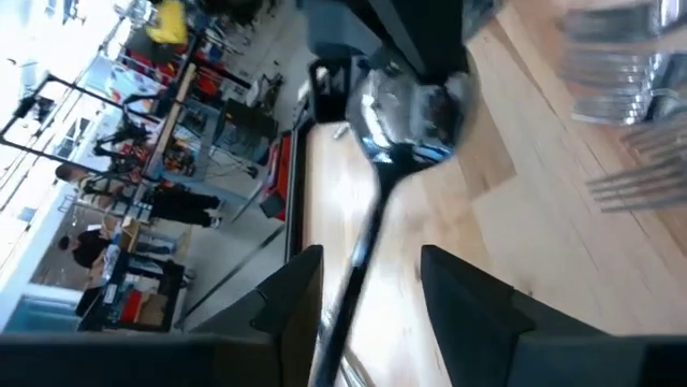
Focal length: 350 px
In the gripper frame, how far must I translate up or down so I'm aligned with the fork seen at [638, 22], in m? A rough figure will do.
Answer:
0.09 up
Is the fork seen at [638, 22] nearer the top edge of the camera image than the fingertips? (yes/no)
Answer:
Yes.
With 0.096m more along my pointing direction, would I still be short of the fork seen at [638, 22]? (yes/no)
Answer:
Yes.
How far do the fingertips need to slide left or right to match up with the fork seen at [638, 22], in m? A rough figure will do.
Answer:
0.19 to the right
